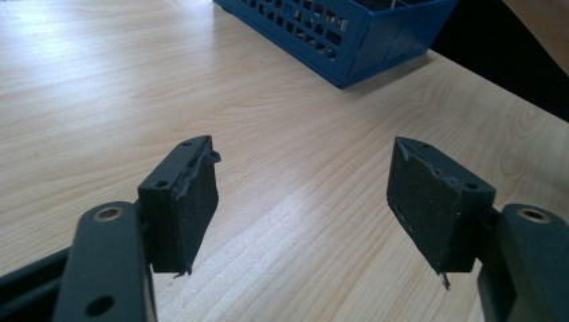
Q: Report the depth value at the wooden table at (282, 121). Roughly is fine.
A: 28cm
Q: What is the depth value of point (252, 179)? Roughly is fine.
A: 22cm
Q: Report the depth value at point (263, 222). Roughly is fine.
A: 20cm
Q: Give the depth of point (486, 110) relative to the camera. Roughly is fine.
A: 39cm
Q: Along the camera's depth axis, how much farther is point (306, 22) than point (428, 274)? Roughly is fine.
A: 14cm
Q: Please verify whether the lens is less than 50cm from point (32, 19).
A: Yes
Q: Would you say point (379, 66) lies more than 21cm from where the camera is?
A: Yes
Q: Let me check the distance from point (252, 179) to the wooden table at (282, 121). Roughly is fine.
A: 8cm
